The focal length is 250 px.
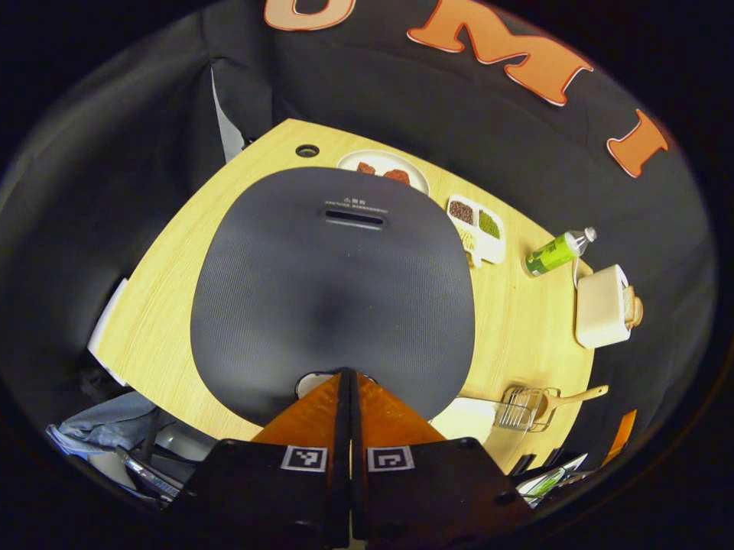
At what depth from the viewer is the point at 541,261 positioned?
0.454 meters

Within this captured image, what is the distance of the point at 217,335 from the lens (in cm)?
13.1

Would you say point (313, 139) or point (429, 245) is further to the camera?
point (313, 139)

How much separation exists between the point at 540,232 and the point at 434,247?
66.9 cm

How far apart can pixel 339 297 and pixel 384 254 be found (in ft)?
0.158

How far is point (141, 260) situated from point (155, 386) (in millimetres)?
266

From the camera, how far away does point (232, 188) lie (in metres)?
0.422

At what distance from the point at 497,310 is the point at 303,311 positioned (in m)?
0.424

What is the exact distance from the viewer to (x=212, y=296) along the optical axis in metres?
0.138

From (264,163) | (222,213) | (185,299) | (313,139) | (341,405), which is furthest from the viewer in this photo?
(313,139)

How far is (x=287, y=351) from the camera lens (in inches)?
5.48

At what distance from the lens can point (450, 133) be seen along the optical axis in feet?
1.635

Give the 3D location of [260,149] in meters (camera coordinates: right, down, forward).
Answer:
(-0.252, -0.353, 0.484)

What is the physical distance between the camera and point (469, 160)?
1.804 ft

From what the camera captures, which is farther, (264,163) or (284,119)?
(284,119)

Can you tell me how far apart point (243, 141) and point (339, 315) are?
3.826 feet

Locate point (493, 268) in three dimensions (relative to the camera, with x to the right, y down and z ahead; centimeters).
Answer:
(27.5, -1.7, 48.1)

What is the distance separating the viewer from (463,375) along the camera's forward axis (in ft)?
0.515

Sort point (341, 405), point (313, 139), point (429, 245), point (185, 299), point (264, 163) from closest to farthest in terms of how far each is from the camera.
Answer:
point (341, 405), point (429, 245), point (185, 299), point (264, 163), point (313, 139)

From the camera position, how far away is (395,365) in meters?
0.151

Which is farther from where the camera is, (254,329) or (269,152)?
(269,152)

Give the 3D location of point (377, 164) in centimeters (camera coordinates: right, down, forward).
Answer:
(2.9, -29.6, 52.5)

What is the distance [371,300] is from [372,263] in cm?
3.0
